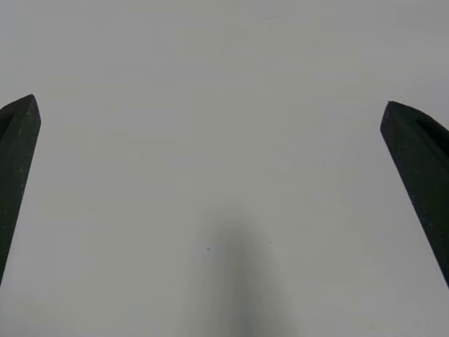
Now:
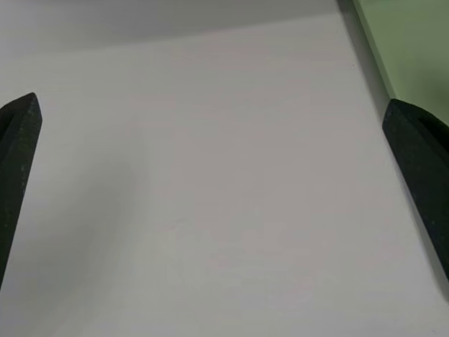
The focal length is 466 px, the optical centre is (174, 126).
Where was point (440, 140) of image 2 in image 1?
on the gripper
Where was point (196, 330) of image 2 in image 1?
[283, 78]
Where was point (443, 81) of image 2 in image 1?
out of view
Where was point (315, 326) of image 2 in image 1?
[404, 81]
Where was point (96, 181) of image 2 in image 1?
out of view
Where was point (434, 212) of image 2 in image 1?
on the gripper
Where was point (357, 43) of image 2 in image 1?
out of view
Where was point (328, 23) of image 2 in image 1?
out of view
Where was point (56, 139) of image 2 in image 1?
out of view
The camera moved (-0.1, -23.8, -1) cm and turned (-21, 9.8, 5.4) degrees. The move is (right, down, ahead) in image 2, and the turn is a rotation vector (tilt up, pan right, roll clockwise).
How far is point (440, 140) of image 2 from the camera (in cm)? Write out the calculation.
Match in image 1: it moves with the camera, so can't triangulate
Estimated depth ≈ 10.3 cm
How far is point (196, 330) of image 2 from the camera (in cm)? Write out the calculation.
Match in image 1: (283, 78)
Lens distortion: small
With the camera's turn undone = (283, 78) rotated by (21, -9.8, -5.4) degrees = (194, -114)
Shift in y = -114 - 330 = -444 px
Pixels from centre = -114 - 126 = -240 px
Depth = (focal length × move down - pixels from centre × move ahead) / shift = (466 × (-23.8) - (-240) × (-1)) / (-444) = (-11090.8 - 240) / (-444) = -11330.8 / (-444) = 25.5 cm
